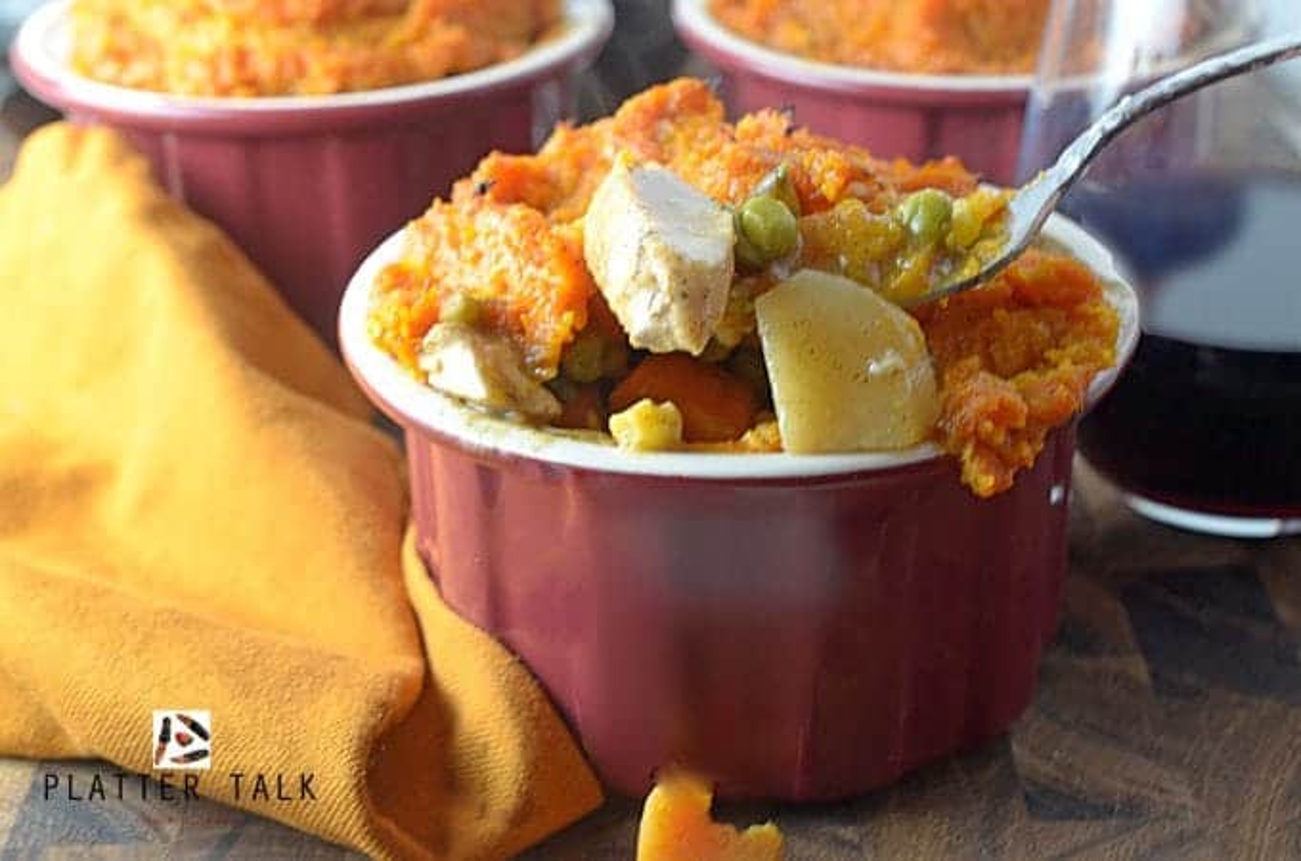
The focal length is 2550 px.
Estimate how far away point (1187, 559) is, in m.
0.383
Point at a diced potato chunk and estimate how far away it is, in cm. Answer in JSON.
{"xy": [844, 368], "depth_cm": 30.4}
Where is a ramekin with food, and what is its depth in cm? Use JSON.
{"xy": [743, 437], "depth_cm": 31.1}
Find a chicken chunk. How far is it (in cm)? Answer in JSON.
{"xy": [661, 257], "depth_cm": 30.1}
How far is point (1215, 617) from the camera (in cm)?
36.9
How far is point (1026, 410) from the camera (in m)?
0.307
